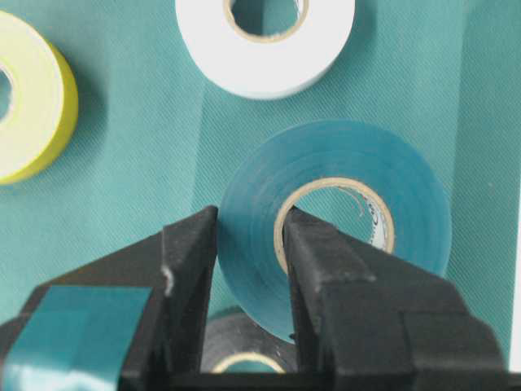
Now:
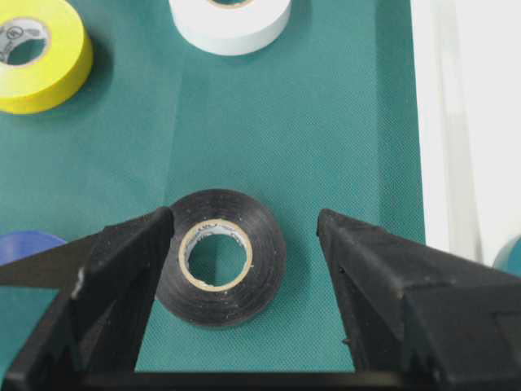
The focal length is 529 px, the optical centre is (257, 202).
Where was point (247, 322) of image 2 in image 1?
out of view
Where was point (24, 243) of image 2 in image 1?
hidden
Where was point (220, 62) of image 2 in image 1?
[248, 107]
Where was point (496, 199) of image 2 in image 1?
out of view
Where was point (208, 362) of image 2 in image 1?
out of view
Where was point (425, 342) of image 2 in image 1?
on the gripper
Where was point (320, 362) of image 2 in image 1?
out of view
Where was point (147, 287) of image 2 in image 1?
on the gripper
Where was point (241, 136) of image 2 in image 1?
hidden
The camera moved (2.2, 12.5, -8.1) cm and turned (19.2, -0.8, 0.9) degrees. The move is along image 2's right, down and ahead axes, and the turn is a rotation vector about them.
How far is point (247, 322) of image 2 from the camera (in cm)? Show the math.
In image 1: out of view, so can't triangulate
Depth by eye: about 26.2 cm
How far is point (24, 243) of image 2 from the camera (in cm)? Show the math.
In image 1: hidden, so can't triangulate
Depth by eye: about 26.8 cm
